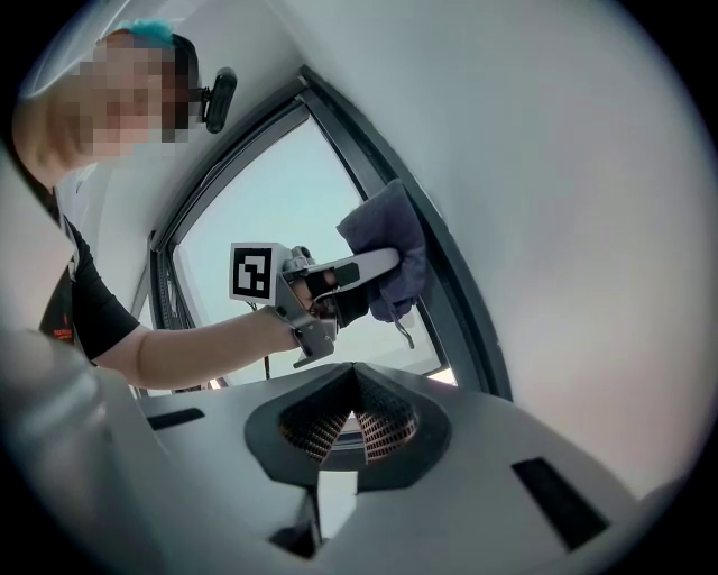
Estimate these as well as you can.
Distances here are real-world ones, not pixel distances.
Judging from the image, how far is the spot at pixel (309, 273) from the spot at pixel (443, 252)? No need to be exact. 15 centimetres.
how far away is the spot at pixel (443, 252) from the camera in this shot
No need to be exact. 18 centimetres.
How far off is the spot at pixel (369, 275) from whoever took this picture? No need to be exact. 18 centimetres.
